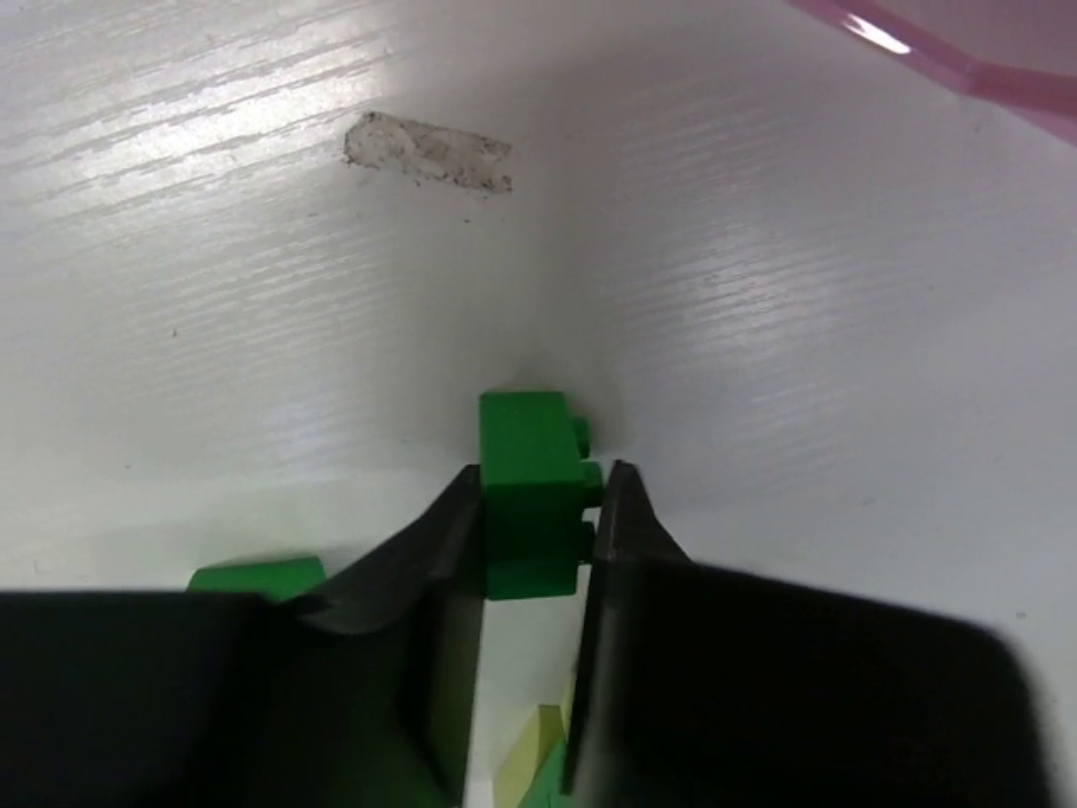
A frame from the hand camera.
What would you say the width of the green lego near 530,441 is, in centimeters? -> 2.3 cm
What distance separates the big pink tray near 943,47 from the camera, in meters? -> 0.116 m
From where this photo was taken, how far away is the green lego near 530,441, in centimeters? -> 13.3 cm
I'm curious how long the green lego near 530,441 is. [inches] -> 1.7 in
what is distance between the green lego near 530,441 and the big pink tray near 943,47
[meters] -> 0.103 m
